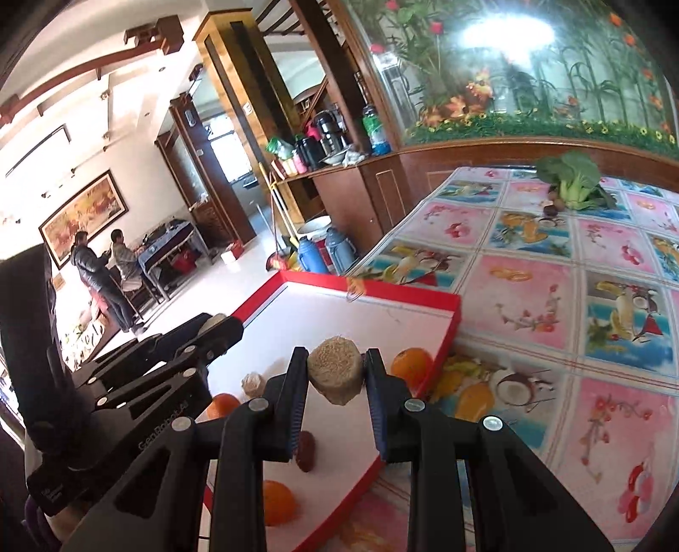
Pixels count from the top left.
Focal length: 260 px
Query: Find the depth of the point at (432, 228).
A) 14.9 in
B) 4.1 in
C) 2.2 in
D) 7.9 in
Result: A
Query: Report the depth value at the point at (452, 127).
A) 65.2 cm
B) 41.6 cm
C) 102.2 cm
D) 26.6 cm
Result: C
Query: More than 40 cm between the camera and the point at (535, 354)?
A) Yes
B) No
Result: B
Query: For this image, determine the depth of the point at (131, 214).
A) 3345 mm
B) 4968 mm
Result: A
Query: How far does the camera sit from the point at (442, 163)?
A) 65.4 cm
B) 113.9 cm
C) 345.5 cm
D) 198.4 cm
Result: B
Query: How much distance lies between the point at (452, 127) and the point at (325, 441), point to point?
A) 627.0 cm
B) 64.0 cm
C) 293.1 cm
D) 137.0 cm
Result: D
